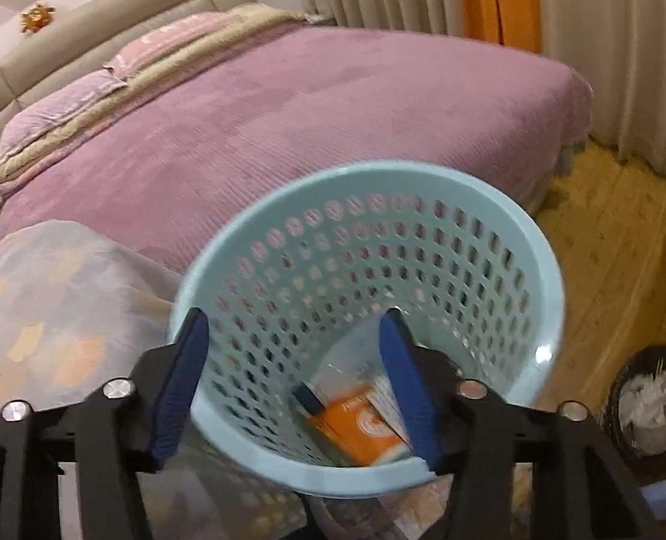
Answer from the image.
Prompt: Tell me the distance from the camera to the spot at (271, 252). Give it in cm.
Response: 33.9

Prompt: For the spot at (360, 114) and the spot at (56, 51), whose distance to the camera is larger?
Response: spot at (56, 51)

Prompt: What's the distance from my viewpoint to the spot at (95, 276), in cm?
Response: 28.3

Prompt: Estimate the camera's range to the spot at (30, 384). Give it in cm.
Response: 21.7

